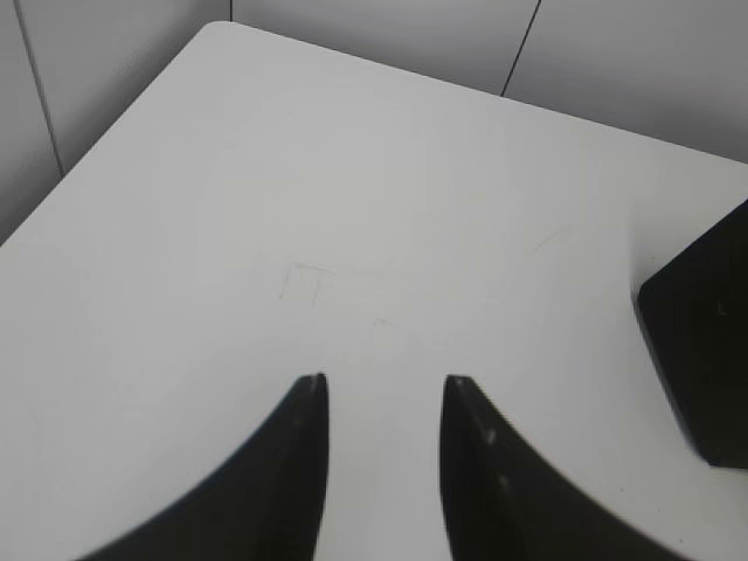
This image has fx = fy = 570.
Input: Along the approach direction, how far must the gripper still advance to reach the bag located at <701, 340> in cm?
Output: Roughly 28 cm
Input: Where's the bag located at <701, 340> relative to the claw, left or right?
Output: Right
